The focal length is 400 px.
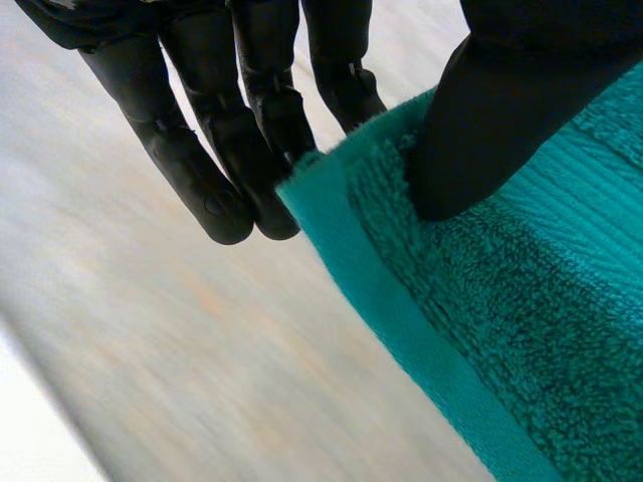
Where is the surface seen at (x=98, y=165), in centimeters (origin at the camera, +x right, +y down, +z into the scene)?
(-33.9, -12.0, 59.4)

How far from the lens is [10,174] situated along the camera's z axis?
1.956ft

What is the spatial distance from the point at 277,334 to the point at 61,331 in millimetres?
293

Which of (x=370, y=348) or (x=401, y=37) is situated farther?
(x=401, y=37)

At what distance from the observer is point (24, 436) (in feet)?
1.601

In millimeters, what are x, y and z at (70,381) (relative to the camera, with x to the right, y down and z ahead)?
(-326, 178, 506)

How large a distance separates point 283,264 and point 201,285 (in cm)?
11.5

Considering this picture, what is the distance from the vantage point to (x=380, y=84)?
604 mm

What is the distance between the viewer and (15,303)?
0.539 metres

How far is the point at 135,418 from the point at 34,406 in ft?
0.435

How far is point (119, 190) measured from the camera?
0.581 m

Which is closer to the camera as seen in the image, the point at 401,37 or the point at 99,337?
the point at 99,337

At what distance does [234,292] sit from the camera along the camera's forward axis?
528 mm

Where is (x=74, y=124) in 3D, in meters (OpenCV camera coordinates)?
(-0.390, -0.190, 0.615)

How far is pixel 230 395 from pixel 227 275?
0.153 metres

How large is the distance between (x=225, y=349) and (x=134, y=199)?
0.859ft

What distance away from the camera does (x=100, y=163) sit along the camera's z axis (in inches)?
23.41

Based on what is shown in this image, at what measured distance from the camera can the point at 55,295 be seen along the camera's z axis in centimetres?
54.0

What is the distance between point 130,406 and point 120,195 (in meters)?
0.295

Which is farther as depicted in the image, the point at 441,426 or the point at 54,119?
the point at 54,119

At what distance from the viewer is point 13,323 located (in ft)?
1.741
